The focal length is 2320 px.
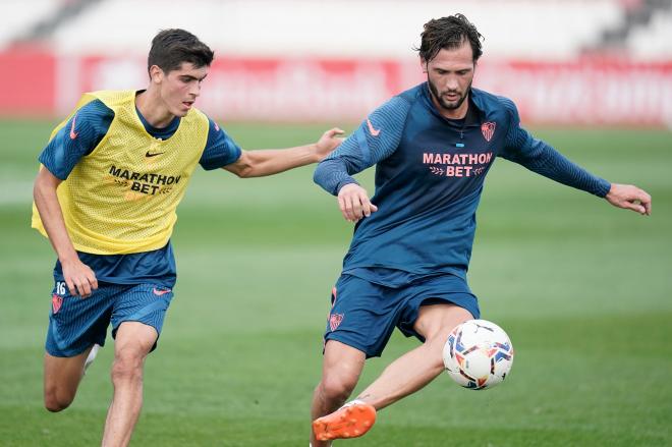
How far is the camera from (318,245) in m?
31.8

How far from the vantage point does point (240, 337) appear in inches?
829

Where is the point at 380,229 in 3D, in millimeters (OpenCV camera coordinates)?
(256, 35, 13414)

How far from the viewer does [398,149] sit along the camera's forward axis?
13.0 meters

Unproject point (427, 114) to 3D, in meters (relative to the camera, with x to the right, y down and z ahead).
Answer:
(0.51, -0.61, 13.08)

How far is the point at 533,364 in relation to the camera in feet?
63.0

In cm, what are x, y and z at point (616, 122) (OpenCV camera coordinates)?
(848, -305, 7019)

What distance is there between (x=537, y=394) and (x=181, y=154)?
14.7 feet

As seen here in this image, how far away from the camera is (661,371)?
734 inches

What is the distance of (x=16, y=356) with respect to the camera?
19203mm

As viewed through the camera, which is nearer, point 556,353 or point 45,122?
point 556,353

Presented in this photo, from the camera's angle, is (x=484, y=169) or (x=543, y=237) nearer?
(x=484, y=169)

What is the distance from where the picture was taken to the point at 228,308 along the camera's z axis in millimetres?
23625

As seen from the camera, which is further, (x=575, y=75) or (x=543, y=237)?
(x=575, y=75)

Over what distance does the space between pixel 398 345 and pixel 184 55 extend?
8.17 metres

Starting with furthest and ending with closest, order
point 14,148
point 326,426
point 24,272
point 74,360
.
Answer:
point 14,148 > point 24,272 > point 74,360 > point 326,426

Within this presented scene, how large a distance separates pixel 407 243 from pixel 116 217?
5.90ft

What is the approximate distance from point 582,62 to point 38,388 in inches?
2119

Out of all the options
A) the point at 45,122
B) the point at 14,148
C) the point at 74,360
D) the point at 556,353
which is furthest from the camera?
the point at 45,122

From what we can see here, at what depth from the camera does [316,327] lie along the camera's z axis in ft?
73.2

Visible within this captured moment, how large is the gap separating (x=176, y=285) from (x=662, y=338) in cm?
667

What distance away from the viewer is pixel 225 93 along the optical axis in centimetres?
6850

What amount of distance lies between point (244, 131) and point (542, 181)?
14038mm
